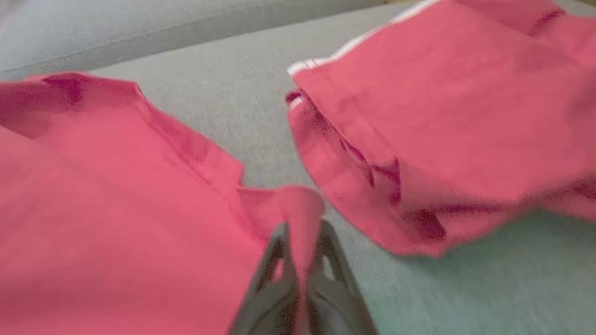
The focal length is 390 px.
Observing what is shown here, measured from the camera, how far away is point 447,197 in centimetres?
13.1

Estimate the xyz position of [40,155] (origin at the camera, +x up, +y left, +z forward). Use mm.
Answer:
(5, 102, 154)

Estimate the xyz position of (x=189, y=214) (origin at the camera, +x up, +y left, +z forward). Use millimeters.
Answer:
(-20, 45, 159)

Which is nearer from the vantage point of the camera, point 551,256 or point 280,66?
point 551,256

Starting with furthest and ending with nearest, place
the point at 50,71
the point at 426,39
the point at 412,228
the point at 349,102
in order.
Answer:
the point at 50,71, the point at 426,39, the point at 349,102, the point at 412,228

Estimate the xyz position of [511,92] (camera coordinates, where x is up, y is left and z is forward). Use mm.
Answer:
(30, -84, 156)

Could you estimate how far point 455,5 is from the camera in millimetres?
214

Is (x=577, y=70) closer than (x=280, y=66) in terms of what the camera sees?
Yes

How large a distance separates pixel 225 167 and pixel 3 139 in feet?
0.293

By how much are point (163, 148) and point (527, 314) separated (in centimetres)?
17.4

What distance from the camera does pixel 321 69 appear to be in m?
0.225

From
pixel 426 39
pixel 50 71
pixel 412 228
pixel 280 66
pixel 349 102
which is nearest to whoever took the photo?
pixel 412 228

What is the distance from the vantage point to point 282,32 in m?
0.346

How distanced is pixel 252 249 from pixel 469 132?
0.093m

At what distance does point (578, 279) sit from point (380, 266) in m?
0.071

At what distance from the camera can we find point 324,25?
34.4 centimetres

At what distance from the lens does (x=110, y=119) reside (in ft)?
0.723

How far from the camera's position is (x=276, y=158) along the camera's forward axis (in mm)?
201

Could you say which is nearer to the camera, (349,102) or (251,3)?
(349,102)

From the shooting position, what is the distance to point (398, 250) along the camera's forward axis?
0.149 m

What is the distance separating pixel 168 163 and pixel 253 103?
7.5 centimetres

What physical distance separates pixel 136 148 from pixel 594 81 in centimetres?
20.4

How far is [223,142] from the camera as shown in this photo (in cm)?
21.6
